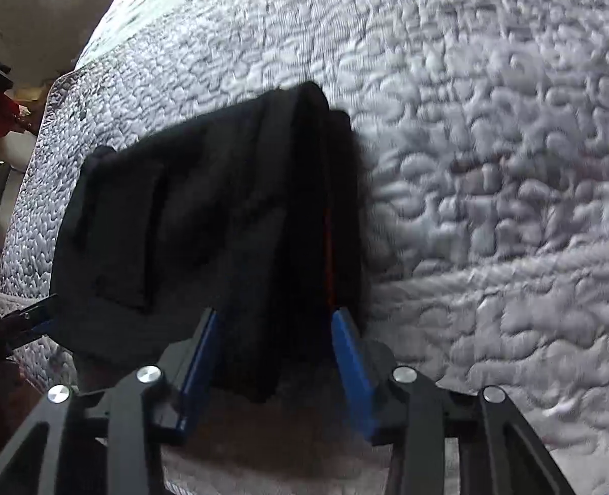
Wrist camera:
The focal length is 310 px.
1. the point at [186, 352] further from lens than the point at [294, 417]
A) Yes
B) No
B) No
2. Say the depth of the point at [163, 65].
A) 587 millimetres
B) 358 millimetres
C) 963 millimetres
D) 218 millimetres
B) 358 millimetres
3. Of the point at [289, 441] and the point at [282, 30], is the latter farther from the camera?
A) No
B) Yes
B) Yes
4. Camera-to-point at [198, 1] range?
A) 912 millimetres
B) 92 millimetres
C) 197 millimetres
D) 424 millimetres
D) 424 millimetres
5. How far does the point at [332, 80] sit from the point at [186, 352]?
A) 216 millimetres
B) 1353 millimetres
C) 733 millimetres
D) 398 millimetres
A) 216 millimetres
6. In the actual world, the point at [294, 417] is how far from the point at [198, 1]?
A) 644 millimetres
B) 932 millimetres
A) 644 millimetres
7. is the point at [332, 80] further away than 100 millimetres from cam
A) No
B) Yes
B) Yes
